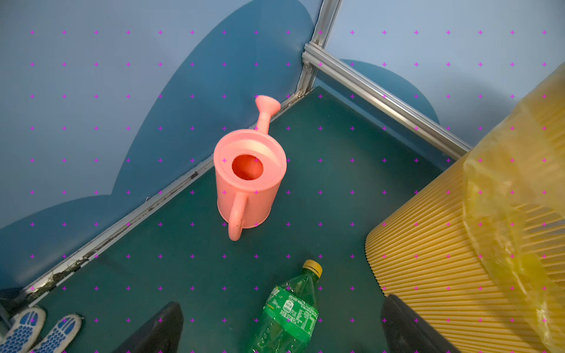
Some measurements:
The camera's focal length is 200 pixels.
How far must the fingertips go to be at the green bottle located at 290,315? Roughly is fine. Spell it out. One hundred eighty millimetres
